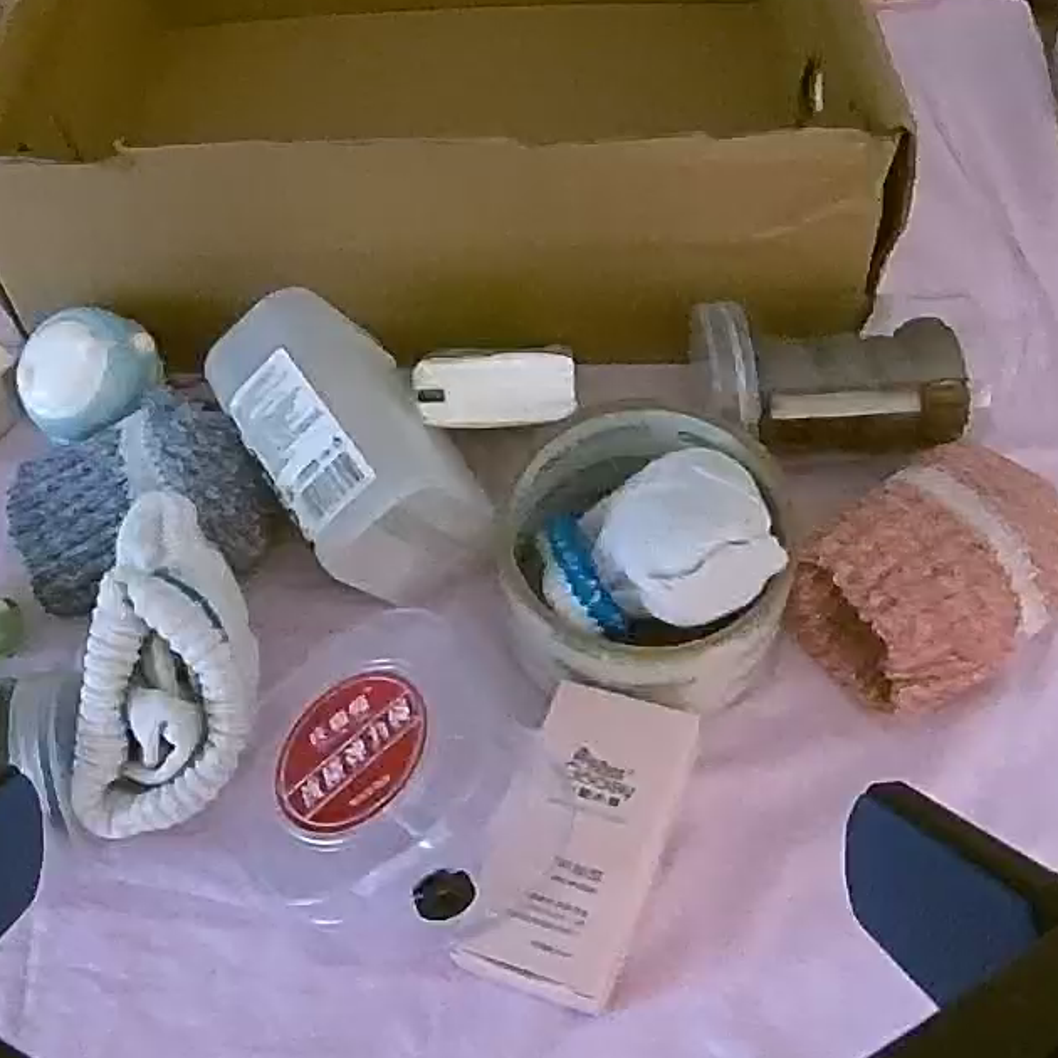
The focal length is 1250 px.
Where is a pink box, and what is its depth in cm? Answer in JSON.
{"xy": [585, 865], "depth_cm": 29.5}
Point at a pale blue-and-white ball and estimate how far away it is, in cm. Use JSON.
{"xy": [84, 373], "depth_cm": 37.4}
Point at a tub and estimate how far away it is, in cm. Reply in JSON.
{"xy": [644, 580], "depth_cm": 30.0}
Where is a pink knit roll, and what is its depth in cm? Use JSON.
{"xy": [937, 571], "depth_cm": 32.3}
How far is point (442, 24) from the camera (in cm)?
53.1
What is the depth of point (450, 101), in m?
0.500
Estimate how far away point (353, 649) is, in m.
0.367
